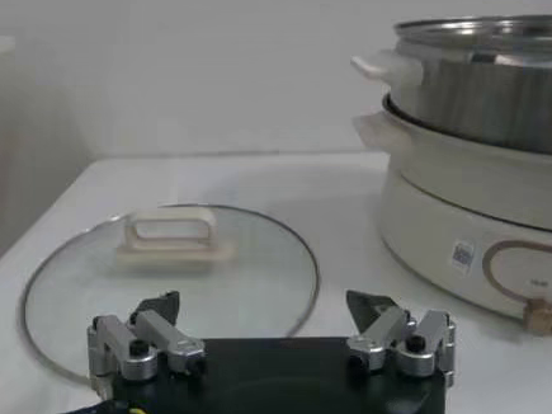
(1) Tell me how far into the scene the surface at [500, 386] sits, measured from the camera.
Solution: Approximately 0.307 meters.
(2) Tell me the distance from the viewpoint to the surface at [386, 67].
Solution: Approximately 0.351 meters.
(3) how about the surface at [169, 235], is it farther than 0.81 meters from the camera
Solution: No.
